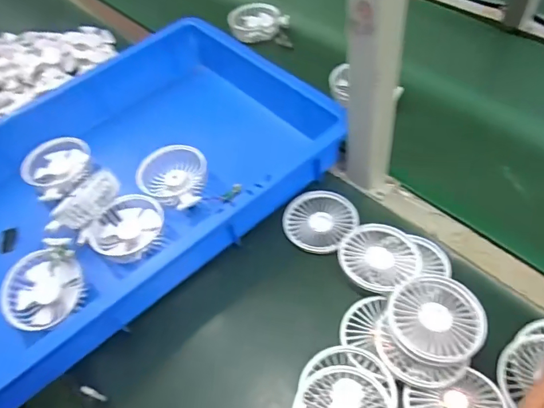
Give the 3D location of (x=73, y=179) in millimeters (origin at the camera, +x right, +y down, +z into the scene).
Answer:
(-269, -32, 604)

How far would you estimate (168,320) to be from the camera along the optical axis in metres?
0.502

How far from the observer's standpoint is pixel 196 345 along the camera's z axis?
494 mm

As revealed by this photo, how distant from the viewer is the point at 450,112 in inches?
28.08

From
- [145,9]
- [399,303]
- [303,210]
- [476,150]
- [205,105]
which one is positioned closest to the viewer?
[399,303]

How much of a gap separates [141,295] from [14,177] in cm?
33.0

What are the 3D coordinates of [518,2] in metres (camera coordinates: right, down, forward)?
(0.390, -0.319, 0.695)

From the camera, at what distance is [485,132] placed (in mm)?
684

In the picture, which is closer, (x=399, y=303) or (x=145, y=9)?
(x=399, y=303)

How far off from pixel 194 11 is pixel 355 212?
170.5 centimetres

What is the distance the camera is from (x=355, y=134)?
510mm

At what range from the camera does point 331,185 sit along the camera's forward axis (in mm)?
570

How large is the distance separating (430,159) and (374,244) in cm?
31.2

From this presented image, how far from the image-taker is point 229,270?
0.531 meters

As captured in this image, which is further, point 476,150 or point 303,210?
point 476,150

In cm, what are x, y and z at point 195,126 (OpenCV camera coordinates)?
(-13.6, -13.9, 79.3)

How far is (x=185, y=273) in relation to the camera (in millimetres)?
510

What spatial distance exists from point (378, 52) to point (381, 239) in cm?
20.5

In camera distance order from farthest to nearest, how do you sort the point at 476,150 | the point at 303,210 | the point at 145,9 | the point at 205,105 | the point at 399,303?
the point at 145,9 > the point at 205,105 > the point at 476,150 > the point at 303,210 > the point at 399,303

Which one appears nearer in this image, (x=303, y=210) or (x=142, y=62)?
(x=303, y=210)

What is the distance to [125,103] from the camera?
73.0cm

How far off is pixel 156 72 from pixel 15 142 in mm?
236

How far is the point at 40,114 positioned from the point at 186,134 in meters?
0.239
